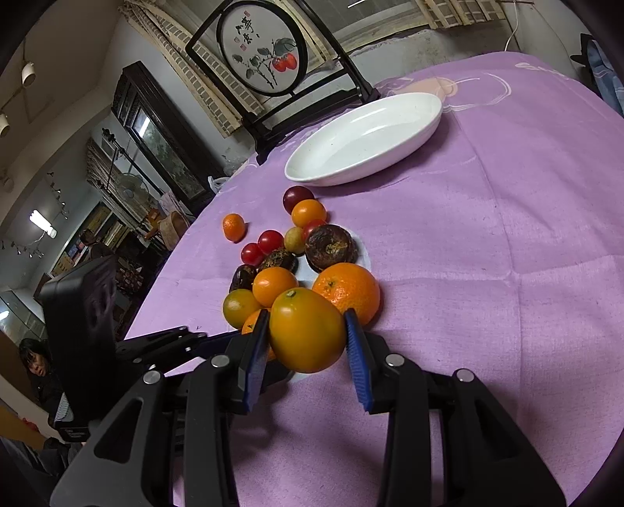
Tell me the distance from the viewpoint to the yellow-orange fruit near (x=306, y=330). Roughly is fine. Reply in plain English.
Its depth is about 101 millimeters.
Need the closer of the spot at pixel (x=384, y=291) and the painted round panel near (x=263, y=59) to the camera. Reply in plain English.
I'd say the spot at pixel (x=384, y=291).
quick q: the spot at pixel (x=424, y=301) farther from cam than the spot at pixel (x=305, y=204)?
no
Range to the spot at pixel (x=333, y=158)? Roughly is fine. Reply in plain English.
Maybe 355 millimeters.
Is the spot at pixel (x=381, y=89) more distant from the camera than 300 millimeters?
yes
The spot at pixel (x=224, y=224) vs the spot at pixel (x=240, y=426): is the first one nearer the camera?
no
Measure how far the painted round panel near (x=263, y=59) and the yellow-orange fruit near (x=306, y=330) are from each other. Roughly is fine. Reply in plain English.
Around 625 millimeters, point to point.
